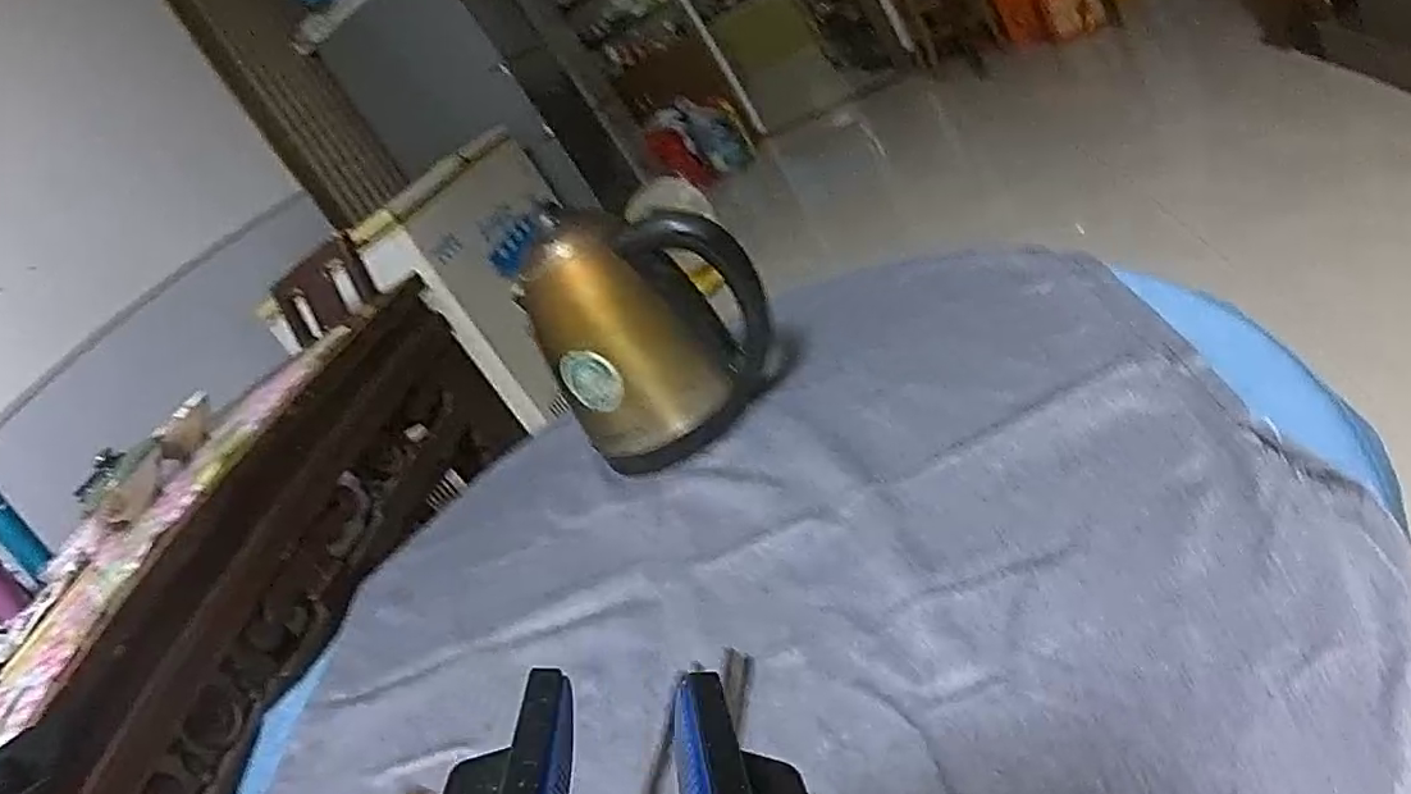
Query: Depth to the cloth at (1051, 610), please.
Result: about 33.9 centimetres
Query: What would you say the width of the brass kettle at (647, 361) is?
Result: about 18.2 centimetres
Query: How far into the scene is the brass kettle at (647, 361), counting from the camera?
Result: about 61.6 centimetres
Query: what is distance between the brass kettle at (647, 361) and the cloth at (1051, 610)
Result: about 37.0 centimetres
